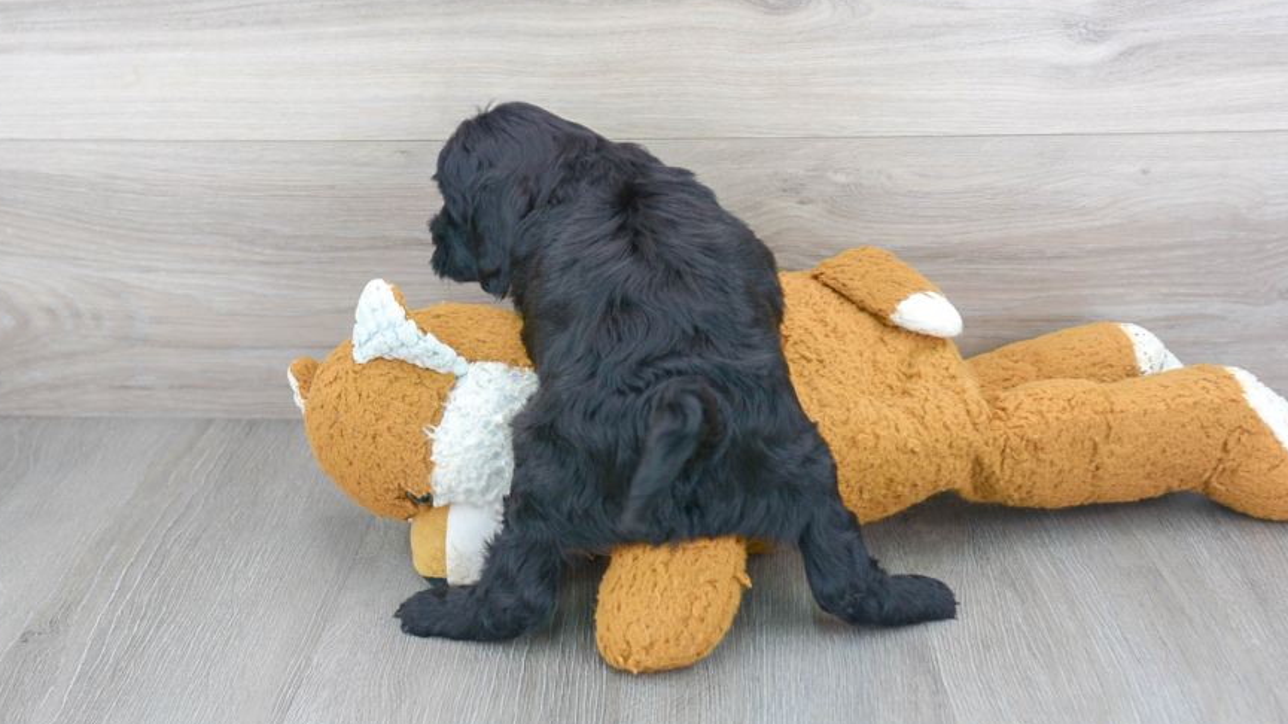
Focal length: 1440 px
The camera sees the black puppy at a depth of 77.3 cm.
Seen from the camera, the brown teddy bear lies at a depth of 86.1 cm.
